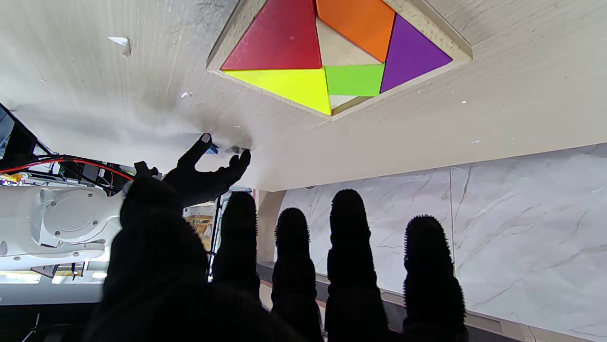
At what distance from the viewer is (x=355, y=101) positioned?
0.28m

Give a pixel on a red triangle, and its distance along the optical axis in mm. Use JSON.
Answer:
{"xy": [284, 44], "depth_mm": 197}

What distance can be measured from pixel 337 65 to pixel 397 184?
19.37 inches

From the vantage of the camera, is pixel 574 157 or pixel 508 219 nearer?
pixel 574 157

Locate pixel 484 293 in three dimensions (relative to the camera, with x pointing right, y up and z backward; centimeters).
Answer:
(34.0, -20.9, -46.3)

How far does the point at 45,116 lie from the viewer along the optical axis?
1.429 feet

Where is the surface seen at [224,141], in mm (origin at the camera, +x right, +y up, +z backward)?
(-134, 67, -484)

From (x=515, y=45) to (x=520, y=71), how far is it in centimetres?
3.9

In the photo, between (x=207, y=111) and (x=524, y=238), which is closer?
(x=207, y=111)

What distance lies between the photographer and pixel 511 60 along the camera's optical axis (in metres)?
0.21

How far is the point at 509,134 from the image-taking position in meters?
0.33

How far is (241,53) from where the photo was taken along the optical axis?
0.21 m

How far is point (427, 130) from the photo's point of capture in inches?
13.83

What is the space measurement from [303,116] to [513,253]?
0.43m

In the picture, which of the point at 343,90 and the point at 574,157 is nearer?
the point at 343,90

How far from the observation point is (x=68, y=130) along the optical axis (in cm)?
49.9

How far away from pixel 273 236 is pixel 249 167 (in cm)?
48.1

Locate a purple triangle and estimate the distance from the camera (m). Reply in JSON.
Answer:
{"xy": [409, 55], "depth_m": 0.197}

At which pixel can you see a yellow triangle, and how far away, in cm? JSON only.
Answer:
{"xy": [293, 83], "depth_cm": 25.0}

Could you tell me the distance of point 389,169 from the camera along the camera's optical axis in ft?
1.80
